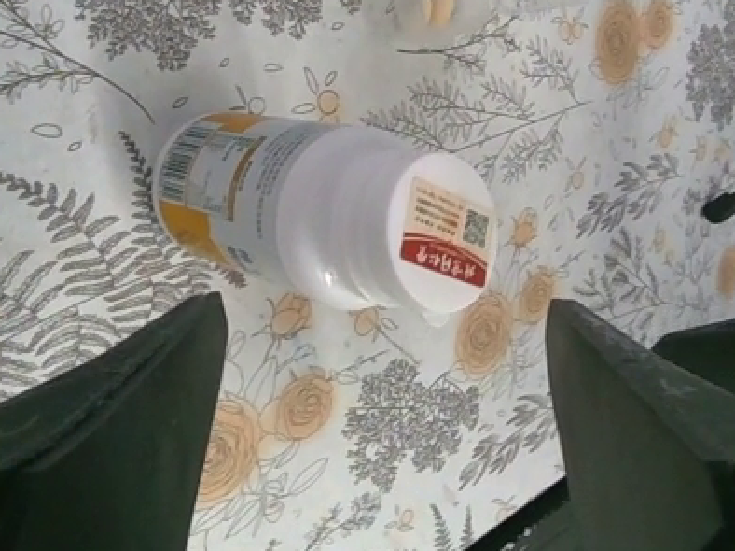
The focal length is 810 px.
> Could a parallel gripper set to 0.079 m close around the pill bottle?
yes
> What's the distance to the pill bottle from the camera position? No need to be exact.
0.20 m
